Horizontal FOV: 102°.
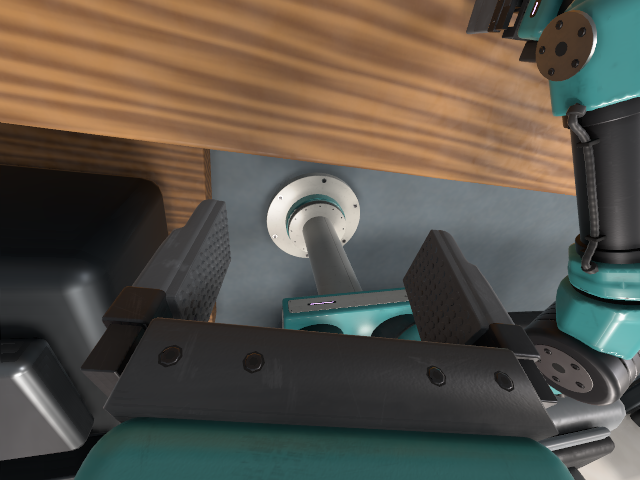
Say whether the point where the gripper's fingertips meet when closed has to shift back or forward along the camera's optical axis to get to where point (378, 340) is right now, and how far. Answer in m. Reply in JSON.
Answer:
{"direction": "back", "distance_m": 0.064}

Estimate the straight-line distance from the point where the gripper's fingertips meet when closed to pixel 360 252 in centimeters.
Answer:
164.8

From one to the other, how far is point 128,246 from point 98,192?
254 mm

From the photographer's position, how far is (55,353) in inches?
27.48

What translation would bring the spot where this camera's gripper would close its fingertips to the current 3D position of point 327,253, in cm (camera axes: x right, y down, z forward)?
(2.9, 5.5, 97.9)

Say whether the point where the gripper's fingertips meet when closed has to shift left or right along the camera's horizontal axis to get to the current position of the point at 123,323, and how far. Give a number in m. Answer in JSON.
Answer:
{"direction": "left", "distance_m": 0.053}

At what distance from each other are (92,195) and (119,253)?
27.2 centimetres

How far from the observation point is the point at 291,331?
6.5 centimetres

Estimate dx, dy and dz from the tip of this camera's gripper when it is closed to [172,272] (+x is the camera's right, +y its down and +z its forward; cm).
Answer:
(-4.8, 0.7, -5.1)

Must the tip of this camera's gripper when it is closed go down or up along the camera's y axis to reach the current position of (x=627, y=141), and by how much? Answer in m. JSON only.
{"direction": "up", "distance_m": 0.087}

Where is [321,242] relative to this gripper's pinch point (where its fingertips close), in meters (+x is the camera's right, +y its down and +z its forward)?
(0.004, 0.009, 1.049)

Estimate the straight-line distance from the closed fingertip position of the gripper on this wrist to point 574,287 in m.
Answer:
0.35

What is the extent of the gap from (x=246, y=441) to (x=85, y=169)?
1332mm

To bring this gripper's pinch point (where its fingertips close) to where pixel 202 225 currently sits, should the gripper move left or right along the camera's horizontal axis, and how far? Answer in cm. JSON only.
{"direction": "left", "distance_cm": 4.7}

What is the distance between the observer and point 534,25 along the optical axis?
0.29 metres

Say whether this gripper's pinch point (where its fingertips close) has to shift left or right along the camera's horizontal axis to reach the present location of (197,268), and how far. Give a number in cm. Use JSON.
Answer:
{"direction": "left", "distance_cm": 4.4}

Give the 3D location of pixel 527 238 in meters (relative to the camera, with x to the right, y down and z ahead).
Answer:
(1.600, -0.012, 2.008)

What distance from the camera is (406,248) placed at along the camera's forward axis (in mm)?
1817

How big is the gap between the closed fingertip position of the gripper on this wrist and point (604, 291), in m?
0.33

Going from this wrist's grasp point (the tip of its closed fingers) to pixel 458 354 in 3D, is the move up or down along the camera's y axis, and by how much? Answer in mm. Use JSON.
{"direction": "down", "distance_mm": 27}
